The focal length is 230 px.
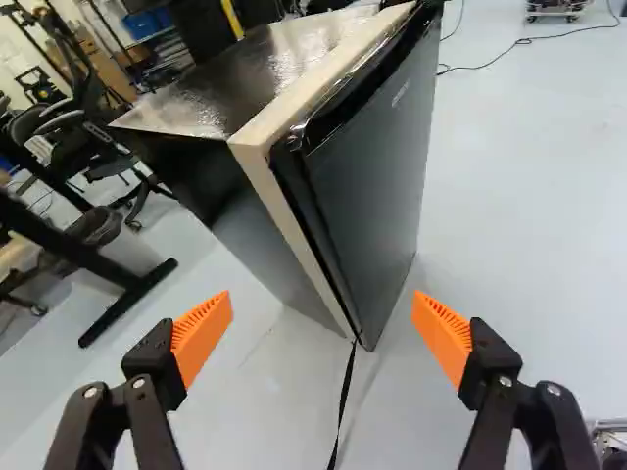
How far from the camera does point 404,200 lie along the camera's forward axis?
55.1 cm

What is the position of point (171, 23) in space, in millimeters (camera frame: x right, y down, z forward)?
(-2072, -3043, 3095)

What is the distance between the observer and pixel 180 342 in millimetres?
122

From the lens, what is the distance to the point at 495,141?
127.0cm

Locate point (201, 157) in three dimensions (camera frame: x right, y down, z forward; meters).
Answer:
(-0.156, -0.112, 0.298)

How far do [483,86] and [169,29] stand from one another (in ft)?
13.481

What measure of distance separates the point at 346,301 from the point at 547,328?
0.739m

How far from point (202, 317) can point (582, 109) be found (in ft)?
6.829

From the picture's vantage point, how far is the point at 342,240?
328mm

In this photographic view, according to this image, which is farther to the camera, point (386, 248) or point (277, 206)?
point (386, 248)

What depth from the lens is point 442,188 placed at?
1.157m

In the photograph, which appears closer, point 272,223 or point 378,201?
point 272,223

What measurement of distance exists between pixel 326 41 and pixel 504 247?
953 millimetres

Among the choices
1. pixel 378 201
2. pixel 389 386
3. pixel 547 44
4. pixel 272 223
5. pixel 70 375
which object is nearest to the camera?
pixel 272 223

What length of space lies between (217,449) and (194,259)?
2.822 feet

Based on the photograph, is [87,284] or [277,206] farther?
[87,284]

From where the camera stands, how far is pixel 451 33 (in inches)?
90.26

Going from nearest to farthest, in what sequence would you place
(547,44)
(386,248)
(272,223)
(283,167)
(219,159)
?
(283,167), (219,159), (272,223), (386,248), (547,44)

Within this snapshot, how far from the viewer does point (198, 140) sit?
0.888ft

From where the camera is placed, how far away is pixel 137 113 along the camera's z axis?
0.380 metres

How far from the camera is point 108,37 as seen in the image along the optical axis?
10.212 feet

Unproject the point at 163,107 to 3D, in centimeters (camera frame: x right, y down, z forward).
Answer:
(-25.3, -21.8, 36.5)

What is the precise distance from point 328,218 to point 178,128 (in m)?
0.226
